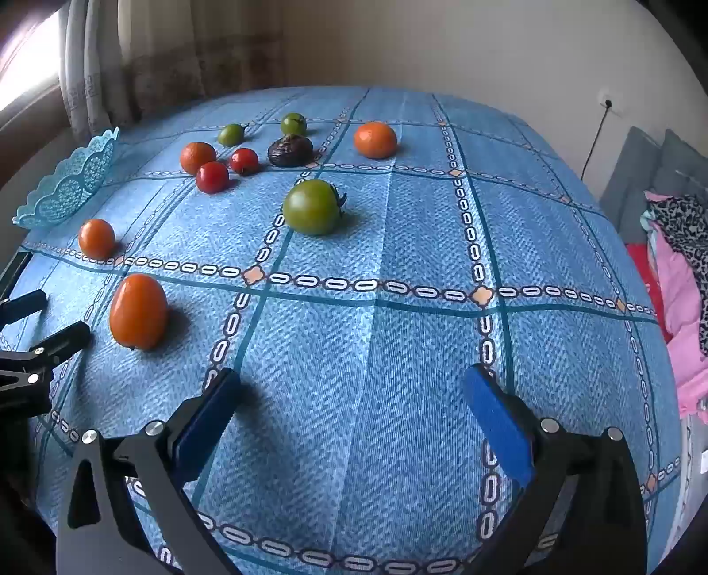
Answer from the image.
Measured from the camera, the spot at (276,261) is 6.0 in away.
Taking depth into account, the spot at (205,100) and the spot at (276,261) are 23.5 in apart.
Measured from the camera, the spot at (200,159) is 8.3 in away.
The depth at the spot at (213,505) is 3.0 in.
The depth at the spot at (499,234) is 6.4 in.
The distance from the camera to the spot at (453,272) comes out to 5.7 in.
